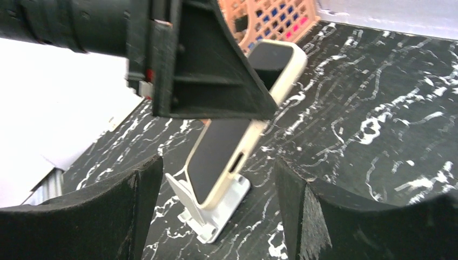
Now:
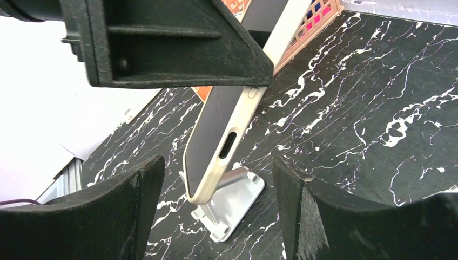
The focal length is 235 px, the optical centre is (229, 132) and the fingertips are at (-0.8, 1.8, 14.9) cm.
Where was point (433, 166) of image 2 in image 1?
[403, 160]
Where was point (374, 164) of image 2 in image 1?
[351, 160]
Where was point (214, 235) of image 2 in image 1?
[201, 236]
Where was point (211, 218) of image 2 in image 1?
[198, 219]
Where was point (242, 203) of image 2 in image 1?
[228, 204]
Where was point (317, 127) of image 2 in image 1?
[299, 128]
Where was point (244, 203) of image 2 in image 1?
[231, 204]
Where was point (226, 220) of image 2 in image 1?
[213, 221]
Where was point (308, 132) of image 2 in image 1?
[290, 133]
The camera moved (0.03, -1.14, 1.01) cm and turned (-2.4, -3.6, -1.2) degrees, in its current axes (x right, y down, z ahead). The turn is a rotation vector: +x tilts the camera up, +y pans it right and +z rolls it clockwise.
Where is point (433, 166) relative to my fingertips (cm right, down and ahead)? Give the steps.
Same point in image 1: (403, 160)
Lens distortion: small
Without the rotation = (403, 160) rotated by (2.4, 3.6, 1.2) degrees = (426, 155)
Disparity in y = 155 - 166 = -11 px
Pixels from centre = 155 - 132 = 23 px
Depth = (focal length * move down - pixels from centre * move ahead) / disparity = (235 * (-1.14) - 23 * 1.01) / (-11) = (-267.9 - 23.23) / (-11) = -291.13 / (-11) = 26.5 cm
Right of the camera ≈ 23.4 cm
Down from the camera ≈ 3.9 cm
Offset = (right, down, depth) - fingertips = (23.4, 3.9, 26.5) - (-0.8, 1.8, 14.9) = (24.2, 2.1, 11.6) cm
Between the fingers? no
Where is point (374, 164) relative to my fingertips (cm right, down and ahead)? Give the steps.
Same point in image 1: (351, 160)
Lens distortion: small
Without the rotation = (351, 160) rotated by (2.4, 3.6, 1.2) degrees = (369, 154)
Disparity in y = 154 - 164 = -10 px
Pixels from centre = 154 - 132 = 22 px
Depth = (focal length * move down - pixels from centre * move ahead) / disparity = (235 * (-1.14) - 22 * 1.01) / (-10) = (-267.9 - 22.22) / (-10) = -290.12 / (-10) = 29.0 cm
Right of the camera ≈ 18.1 cm
Down from the camera ≈ 4.0 cm
Offset = (right, down, depth) - fingertips = (18.1, 4.0, 29.0) - (-0.8, 1.8, 14.9) = (18.9, 2.2, 14.1) cm
Between the fingers? no
